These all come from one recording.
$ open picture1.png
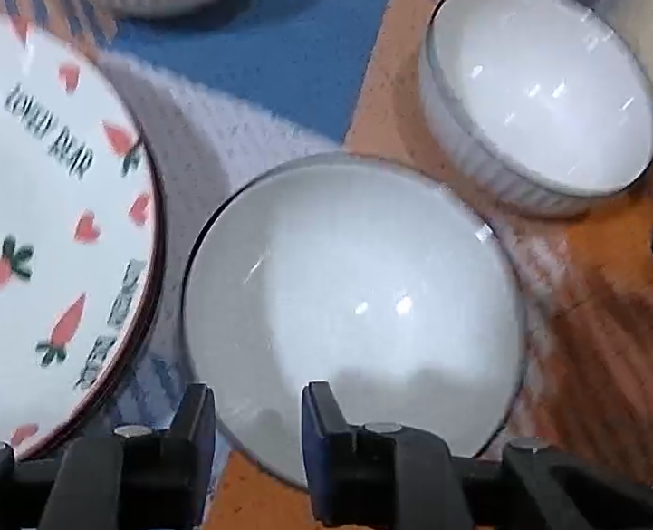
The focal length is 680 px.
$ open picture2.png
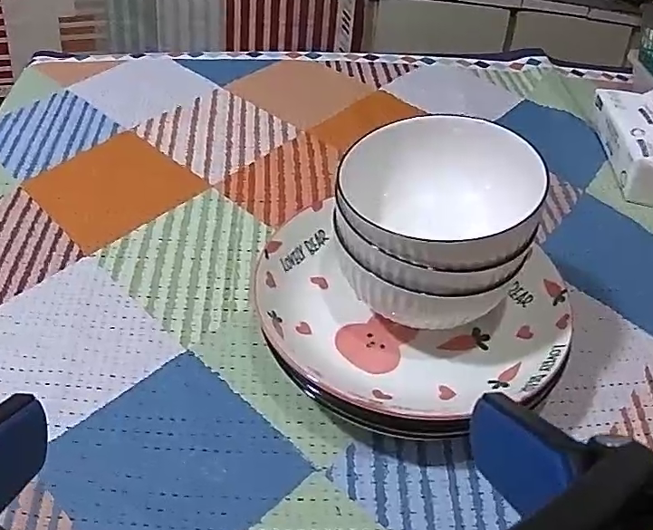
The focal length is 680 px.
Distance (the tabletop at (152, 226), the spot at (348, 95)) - 280 mm
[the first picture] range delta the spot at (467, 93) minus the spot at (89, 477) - 237 mm
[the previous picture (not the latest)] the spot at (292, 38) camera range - 332 mm
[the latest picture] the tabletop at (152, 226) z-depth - 509 mm
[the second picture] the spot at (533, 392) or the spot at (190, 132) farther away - the spot at (190, 132)
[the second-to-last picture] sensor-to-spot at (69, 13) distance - 308 mm
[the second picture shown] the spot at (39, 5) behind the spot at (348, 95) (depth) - 639 mm
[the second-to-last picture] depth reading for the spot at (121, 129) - 237 mm
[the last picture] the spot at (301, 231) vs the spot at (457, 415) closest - the spot at (457, 415)
